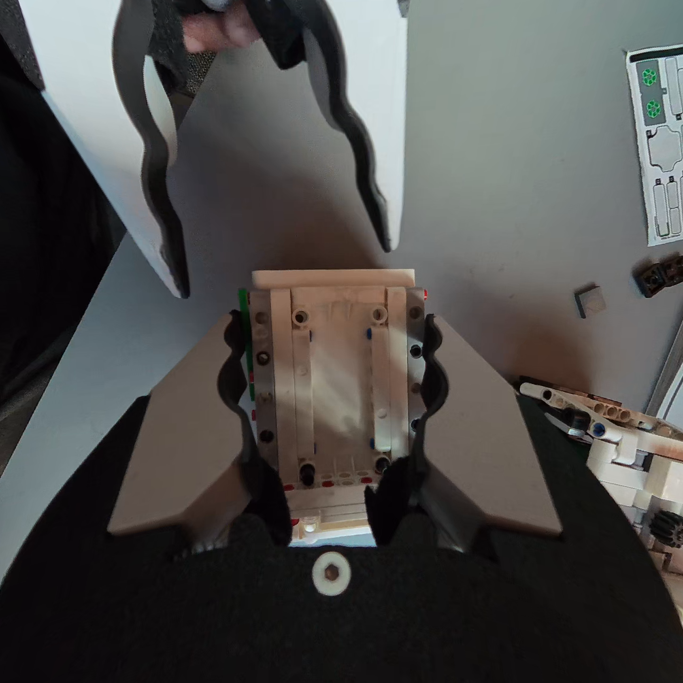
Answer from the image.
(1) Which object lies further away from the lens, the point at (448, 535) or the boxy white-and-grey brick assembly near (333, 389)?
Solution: I think the boxy white-and-grey brick assembly near (333, 389).
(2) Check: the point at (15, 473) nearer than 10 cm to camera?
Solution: No
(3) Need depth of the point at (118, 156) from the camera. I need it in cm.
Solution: Close to 9.5 cm.
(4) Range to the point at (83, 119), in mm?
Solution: It's about 90 mm away.
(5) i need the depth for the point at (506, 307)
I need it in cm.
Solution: I'd say 20.5 cm.
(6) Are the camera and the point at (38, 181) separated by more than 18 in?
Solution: No
